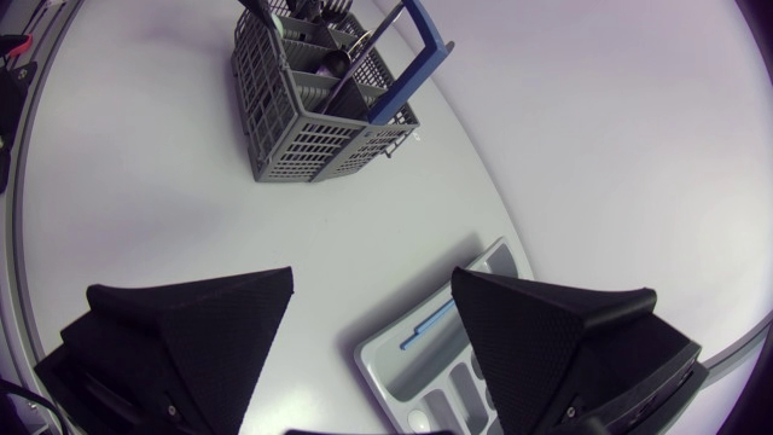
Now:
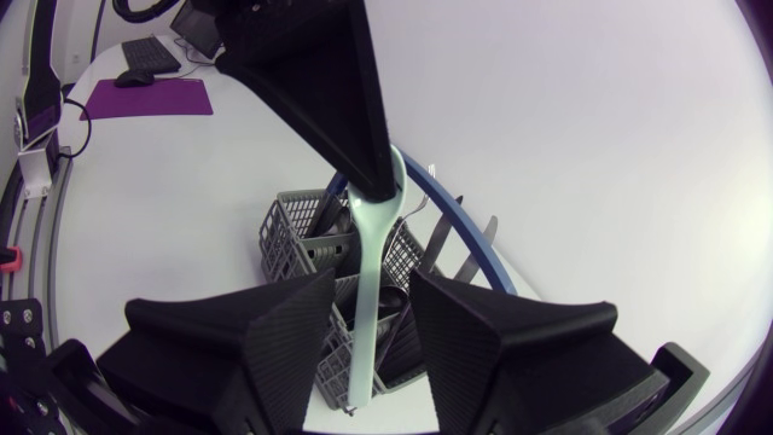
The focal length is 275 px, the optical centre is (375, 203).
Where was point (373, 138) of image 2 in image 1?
moved
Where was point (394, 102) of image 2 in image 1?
out of view
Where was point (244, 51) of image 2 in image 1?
moved
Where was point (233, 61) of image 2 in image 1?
moved
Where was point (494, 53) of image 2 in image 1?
out of view
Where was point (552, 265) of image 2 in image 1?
[518, 166]
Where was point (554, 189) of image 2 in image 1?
[536, 94]
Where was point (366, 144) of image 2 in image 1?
moved
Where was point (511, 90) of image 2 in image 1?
out of view
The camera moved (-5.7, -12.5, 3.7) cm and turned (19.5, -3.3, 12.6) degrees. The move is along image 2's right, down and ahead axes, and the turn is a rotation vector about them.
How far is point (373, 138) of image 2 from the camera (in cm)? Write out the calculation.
Same point in image 1: it moved, so can't triangulate
Depth by eye ≈ 8.9 cm
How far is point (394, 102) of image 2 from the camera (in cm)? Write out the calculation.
Same point in image 1: out of view, so can't triangulate
Depth by eye ≈ 89.8 cm
